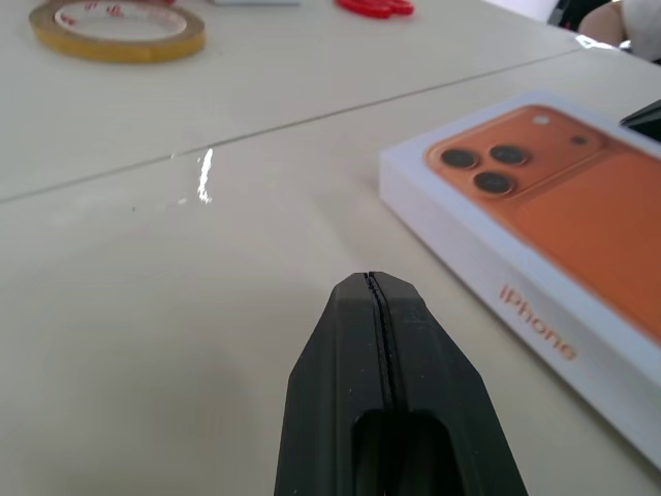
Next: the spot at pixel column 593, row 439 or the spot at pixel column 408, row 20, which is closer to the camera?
the spot at pixel column 593, row 439
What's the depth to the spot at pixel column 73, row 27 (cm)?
28.2 cm
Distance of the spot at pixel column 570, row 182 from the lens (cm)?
15.8 cm
